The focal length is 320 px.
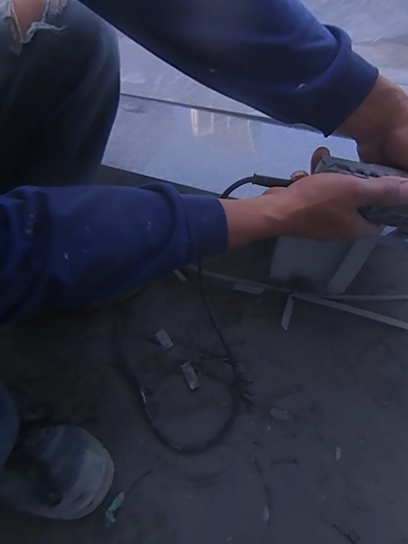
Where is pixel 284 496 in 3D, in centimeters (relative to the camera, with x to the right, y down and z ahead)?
(11.5, 32.1, 45.4)

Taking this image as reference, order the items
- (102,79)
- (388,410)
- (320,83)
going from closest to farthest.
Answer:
(320,83) → (102,79) → (388,410)

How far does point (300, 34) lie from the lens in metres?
0.276

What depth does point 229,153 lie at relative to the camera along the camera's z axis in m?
0.543

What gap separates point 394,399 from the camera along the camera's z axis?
0.502 metres

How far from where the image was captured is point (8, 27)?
0.333 metres

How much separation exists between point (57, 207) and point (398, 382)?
1.819 feet

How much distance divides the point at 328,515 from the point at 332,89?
530 mm

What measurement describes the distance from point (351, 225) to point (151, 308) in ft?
1.319

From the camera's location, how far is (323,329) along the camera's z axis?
567 millimetres

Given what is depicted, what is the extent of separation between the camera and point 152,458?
18.65 inches

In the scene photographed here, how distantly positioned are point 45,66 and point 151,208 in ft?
0.728

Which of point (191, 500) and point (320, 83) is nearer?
point (320, 83)

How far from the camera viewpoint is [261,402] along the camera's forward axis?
521 mm

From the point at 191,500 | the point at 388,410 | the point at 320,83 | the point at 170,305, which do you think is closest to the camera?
the point at 320,83

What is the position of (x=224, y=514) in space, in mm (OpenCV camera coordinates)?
(28, 337, 441)

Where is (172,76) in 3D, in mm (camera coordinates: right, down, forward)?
(-69, -426, 693)

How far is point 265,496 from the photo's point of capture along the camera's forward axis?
455 mm

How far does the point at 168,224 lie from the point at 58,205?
94 millimetres

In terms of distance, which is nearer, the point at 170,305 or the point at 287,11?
the point at 287,11

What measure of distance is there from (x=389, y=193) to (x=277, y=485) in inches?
16.64

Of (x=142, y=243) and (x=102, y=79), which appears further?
(x=102, y=79)

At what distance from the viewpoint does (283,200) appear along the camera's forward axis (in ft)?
1.000
